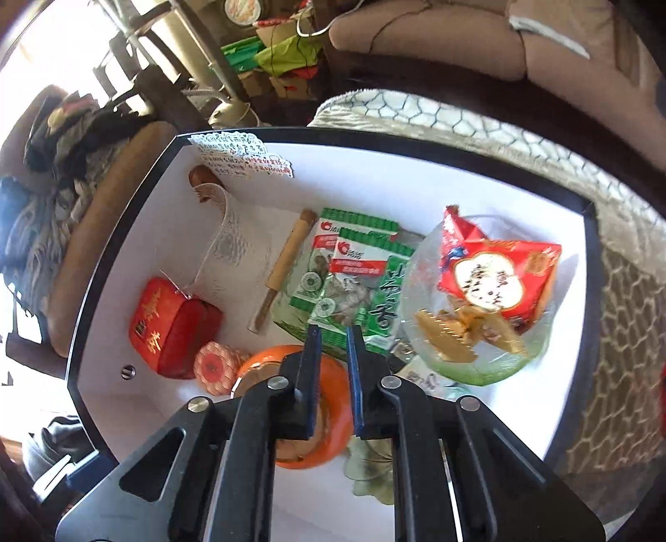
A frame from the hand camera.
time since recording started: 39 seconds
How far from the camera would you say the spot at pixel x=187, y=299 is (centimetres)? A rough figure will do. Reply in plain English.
From the viewpoint of this photo, the spot at pixel x=187, y=299 is 18 cm away.

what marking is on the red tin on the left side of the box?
it has gold chinese-style characters on it.

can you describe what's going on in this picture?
a black gripper is reaching over a white box with a dark rim that holds snack packets, a red tin, a round orange container, a wooden-handled tool and a clear bowl with shiny wrapped items. around it there's a cluttered room with a brown sofa and a chair piled with clothes.

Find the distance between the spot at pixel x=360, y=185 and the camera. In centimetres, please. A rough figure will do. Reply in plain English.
Measured from the camera, the spot at pixel x=360, y=185 is 16 cm away.

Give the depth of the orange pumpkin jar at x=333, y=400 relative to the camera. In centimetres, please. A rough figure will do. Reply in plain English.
Relative to the camera, the orange pumpkin jar at x=333, y=400 sits at a depth of 13 cm.

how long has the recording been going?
39 seconds

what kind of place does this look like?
a cluttered living room

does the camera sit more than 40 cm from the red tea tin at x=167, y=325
nope

